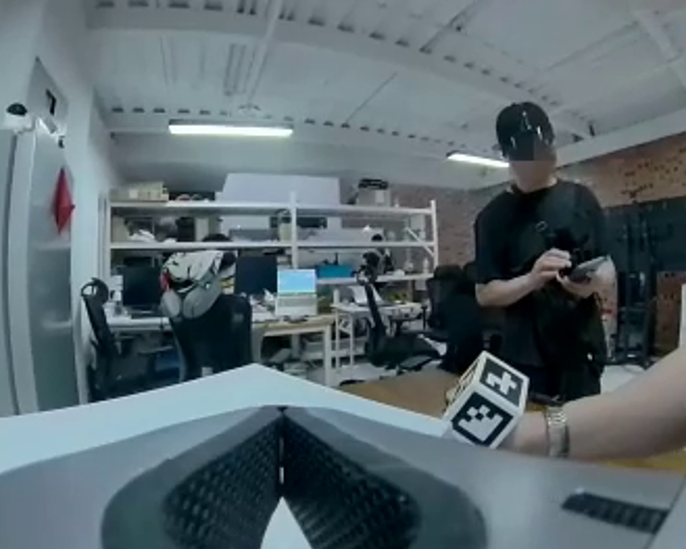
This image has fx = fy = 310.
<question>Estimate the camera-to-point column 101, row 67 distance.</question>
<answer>Somewhere near 1.84 meters.</answer>
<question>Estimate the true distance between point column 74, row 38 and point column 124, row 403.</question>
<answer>It comes to 2.13 meters.</answer>
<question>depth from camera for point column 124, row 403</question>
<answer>0.29 meters from the camera.</answer>
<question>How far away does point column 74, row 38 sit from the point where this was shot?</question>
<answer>About 1.11 meters from the camera.</answer>
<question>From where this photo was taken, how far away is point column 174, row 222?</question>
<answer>3.38 meters, roughly.</answer>
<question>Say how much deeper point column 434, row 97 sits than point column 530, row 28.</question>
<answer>Around 1.12 meters, I think.</answer>
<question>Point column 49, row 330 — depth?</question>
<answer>About 0.58 meters.</answer>
